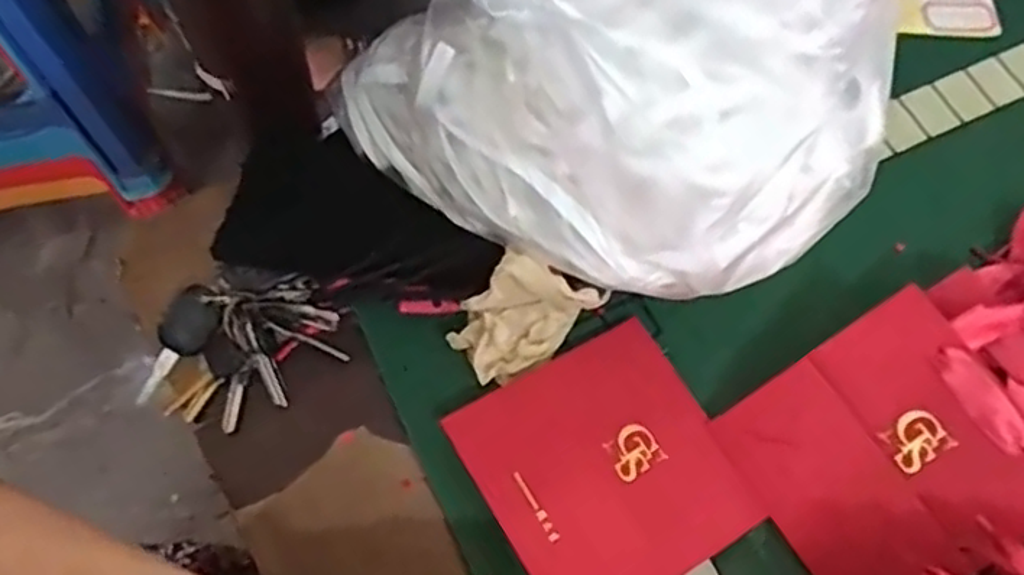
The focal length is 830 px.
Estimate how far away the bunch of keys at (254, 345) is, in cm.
50.0
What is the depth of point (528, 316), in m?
0.459
